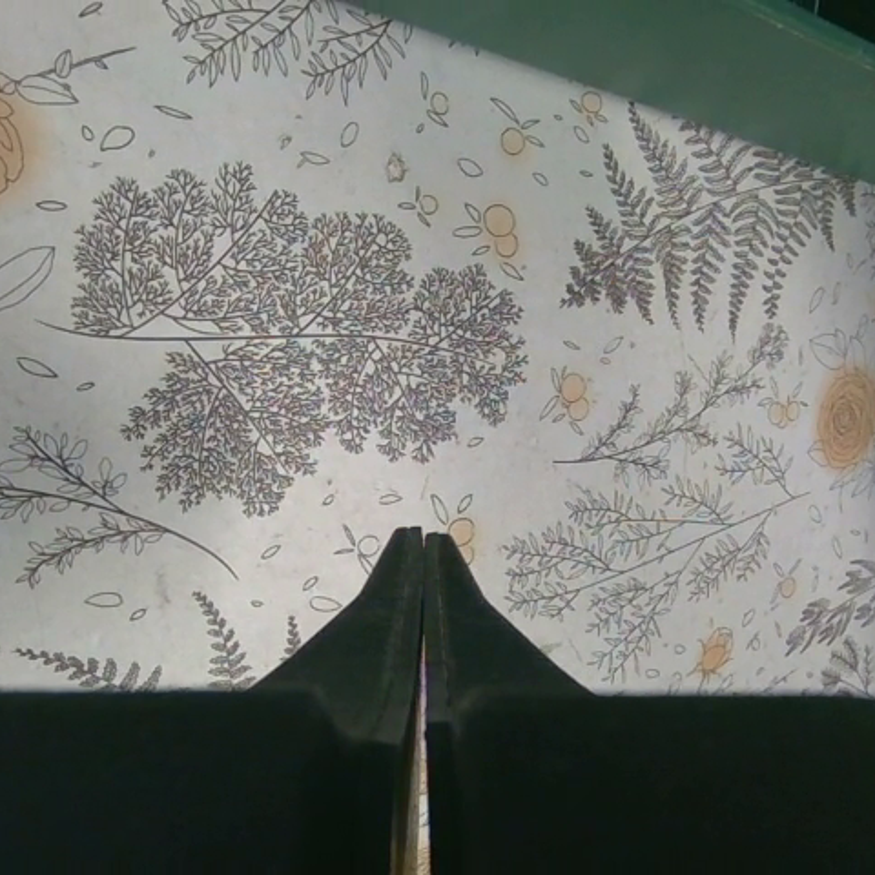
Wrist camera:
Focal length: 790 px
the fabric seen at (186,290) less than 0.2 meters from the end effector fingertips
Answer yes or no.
Yes.
